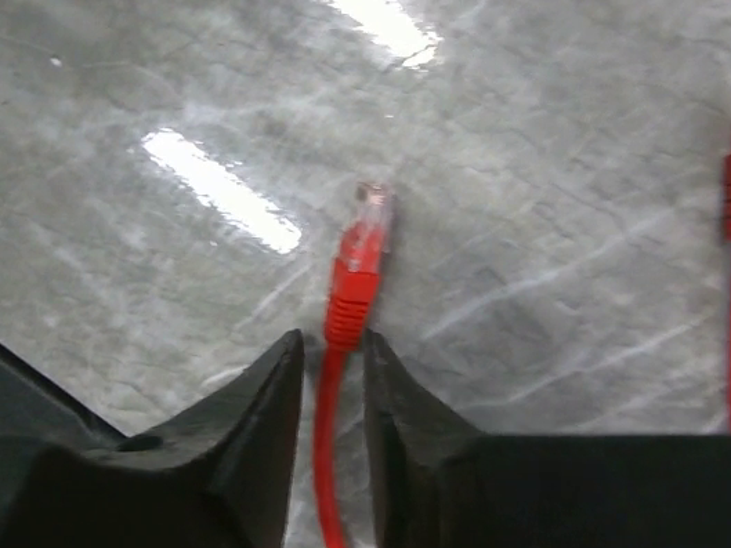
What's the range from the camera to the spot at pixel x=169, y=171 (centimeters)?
Roughly 14.8 cm.
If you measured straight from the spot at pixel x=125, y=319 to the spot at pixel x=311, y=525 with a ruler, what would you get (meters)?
Somewhere around 0.084 m.
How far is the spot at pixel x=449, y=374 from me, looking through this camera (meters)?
Around 0.153 m.
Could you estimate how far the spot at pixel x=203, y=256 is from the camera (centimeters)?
15.1 cm or so.
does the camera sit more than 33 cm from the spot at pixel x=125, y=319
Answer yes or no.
No.
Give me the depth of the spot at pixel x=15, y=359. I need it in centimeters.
The spot at pixel x=15, y=359 sits about 16.1 cm away.
